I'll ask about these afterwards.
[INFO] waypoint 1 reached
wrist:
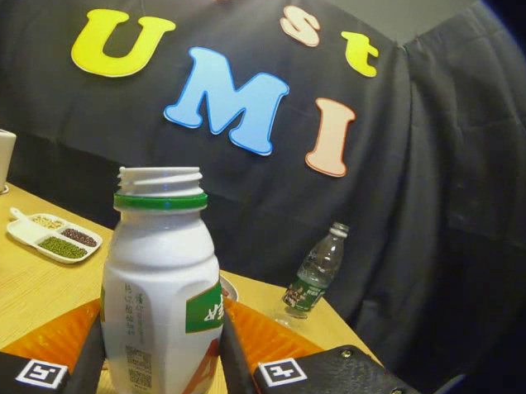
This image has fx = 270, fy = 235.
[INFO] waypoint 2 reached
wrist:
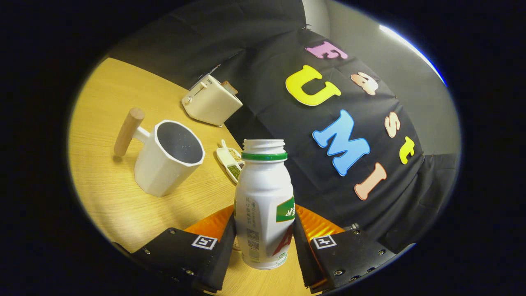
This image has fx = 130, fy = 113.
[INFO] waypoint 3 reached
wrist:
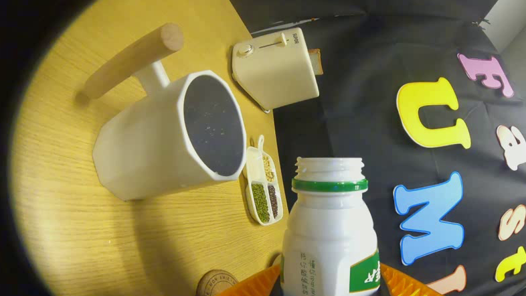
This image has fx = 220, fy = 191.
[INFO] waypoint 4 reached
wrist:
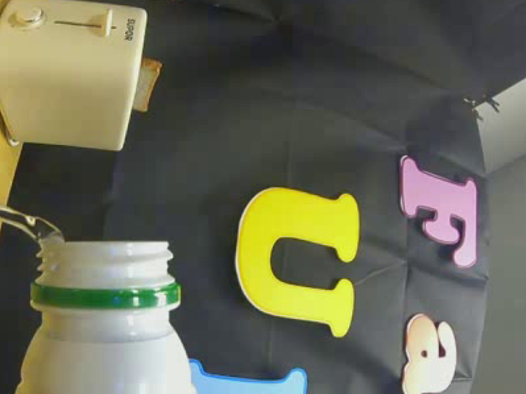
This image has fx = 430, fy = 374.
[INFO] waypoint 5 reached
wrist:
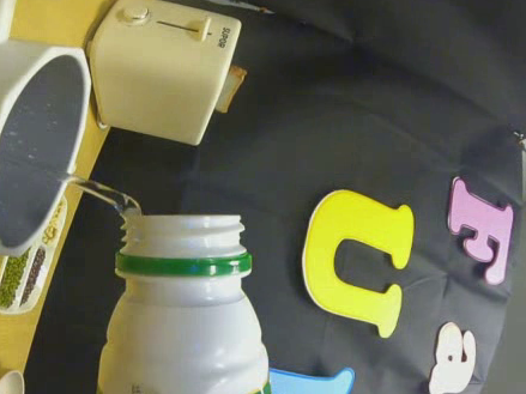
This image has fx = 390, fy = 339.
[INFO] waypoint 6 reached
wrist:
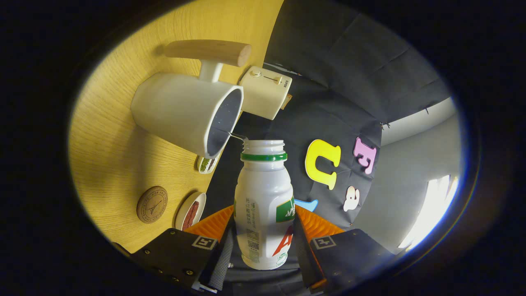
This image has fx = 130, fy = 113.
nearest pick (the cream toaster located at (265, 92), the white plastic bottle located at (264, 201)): The white plastic bottle.
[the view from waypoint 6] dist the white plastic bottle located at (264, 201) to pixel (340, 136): 0.887 meters.
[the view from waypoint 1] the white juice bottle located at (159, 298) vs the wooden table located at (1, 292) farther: The wooden table.
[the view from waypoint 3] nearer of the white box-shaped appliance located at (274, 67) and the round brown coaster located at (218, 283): The round brown coaster.
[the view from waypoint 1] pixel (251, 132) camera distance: 0.766 meters.
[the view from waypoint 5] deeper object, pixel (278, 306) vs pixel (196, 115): Pixel (278, 306).
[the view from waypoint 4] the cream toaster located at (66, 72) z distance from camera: 0.352 meters.
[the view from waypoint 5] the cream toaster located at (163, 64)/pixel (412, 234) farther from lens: Pixel (412, 234).
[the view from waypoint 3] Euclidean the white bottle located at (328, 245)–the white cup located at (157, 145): 0.095 meters.
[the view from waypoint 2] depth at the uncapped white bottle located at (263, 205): 0.093 meters.
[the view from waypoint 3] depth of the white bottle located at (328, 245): 0.083 meters.
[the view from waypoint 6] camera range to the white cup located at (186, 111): 0.071 meters.
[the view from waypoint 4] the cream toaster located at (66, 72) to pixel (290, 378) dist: 0.694 meters.
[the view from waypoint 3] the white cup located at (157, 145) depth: 0.099 meters.
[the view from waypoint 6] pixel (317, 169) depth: 0.773 meters.
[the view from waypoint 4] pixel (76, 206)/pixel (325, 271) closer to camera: Pixel (76, 206).
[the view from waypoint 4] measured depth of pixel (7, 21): 0.325 meters.
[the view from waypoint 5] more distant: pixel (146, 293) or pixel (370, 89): Pixel (370, 89).
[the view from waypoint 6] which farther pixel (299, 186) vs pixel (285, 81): Pixel (299, 186).
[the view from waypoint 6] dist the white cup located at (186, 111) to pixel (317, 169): 0.805 meters.
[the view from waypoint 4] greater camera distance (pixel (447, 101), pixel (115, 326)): Pixel (447, 101).
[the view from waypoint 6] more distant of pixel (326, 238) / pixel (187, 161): Pixel (187, 161).
